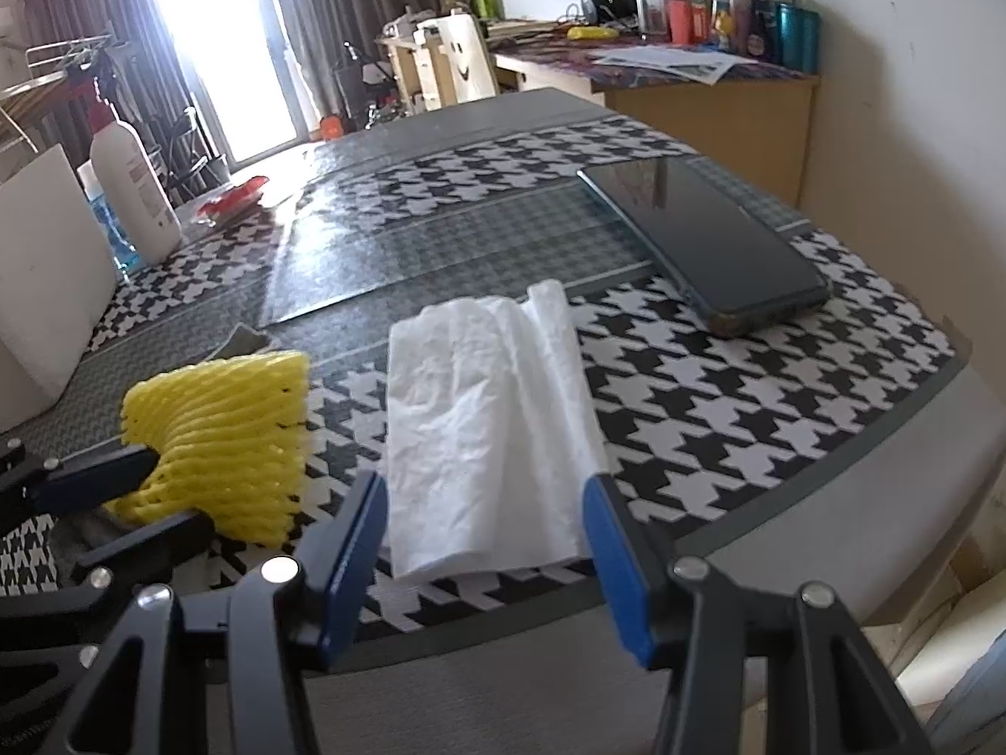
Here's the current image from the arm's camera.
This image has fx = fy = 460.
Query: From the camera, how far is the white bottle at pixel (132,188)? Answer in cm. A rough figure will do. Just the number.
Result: 29
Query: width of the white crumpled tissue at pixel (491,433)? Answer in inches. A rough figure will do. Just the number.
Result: 3
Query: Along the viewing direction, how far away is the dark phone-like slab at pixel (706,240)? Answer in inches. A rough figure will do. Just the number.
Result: 8
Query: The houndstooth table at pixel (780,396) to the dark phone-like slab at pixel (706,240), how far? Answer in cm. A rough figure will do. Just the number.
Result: 9
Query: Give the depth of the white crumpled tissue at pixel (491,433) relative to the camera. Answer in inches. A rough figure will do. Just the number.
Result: 6
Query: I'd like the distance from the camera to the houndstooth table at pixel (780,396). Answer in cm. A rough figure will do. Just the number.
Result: 15
